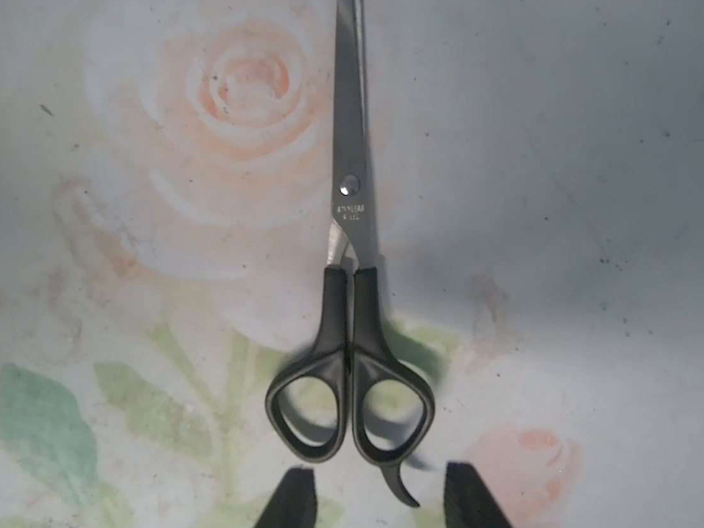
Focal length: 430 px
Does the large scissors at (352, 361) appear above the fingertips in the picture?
Yes.
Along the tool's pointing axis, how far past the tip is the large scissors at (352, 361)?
46 millimetres.
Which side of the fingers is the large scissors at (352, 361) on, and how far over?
Left 5 millimetres.
